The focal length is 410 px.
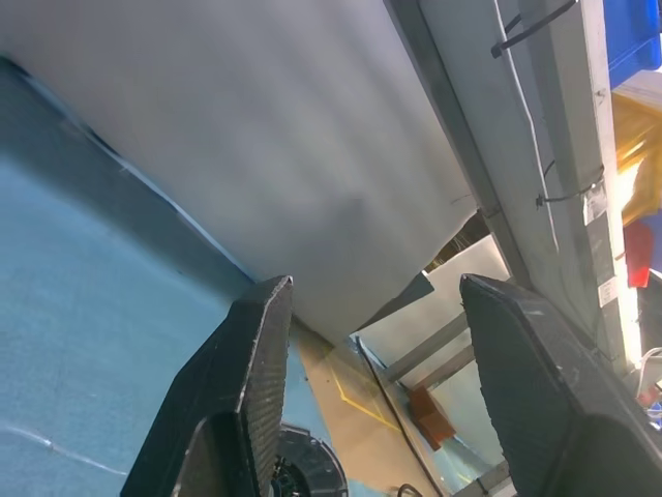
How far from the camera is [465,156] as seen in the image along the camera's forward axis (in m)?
0.71

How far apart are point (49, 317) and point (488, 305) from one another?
305 mm

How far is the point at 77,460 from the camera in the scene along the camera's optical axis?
0.23m

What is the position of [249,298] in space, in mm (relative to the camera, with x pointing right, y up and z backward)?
(-17, -10, -83)

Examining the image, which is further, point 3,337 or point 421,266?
point 421,266

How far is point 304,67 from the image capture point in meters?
0.61

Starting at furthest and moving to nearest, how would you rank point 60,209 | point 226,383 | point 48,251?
point 60,209, point 48,251, point 226,383

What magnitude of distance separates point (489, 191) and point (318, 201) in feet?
1.09

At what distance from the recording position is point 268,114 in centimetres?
62.1

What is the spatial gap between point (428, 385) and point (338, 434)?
0.69 meters

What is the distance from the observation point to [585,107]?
361 millimetres

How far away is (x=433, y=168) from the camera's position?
0.76 metres

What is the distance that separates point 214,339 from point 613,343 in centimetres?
86.1

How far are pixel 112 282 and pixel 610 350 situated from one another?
82.8 cm

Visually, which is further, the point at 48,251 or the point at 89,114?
the point at 89,114

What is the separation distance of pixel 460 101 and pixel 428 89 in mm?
54

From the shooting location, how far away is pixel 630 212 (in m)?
0.57

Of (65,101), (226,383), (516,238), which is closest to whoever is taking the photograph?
(226,383)

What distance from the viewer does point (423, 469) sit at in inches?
32.93

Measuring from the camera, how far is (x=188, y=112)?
22.88 inches

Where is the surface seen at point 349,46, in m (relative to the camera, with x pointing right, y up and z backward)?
(0.026, 0.308, -0.610)

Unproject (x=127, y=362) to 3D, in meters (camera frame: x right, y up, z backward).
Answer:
(-0.160, -0.089, -0.318)
